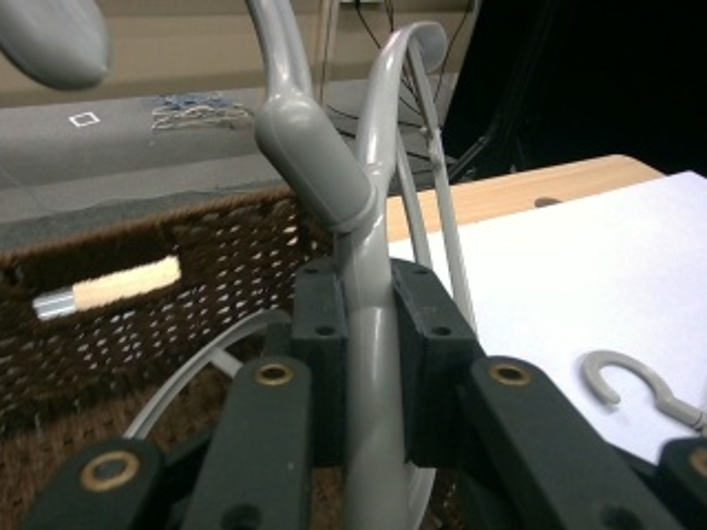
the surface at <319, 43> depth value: 160.9 cm.
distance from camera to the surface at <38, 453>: 26.6 cm.
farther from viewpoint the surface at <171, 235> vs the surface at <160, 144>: The surface at <160, 144>.
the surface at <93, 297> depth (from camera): 27.2 cm.
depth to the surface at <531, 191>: 64.1 cm.
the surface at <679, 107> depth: 110.5 cm.
